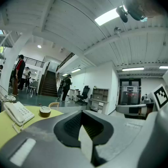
Input: Depth to the spot at (118, 70), please.
A. 21.9 feet
B. 10.2 feet
Output: B
Input: Depth order question: does the cup at (45, 112) come after the spot at (85, 75) going away from the camera?
A. Yes
B. No
Output: B
Input: How distant is the cup at (45, 112) from the spot at (114, 68)?
A. 15.7 feet
B. 23.8 feet
C. 36.1 feet
D. 10.3 feet
Output: D
Input: I want to know how far the spot at (114, 68) is from the camera.
A. 8.2 feet
B. 5.4 feet
Output: A
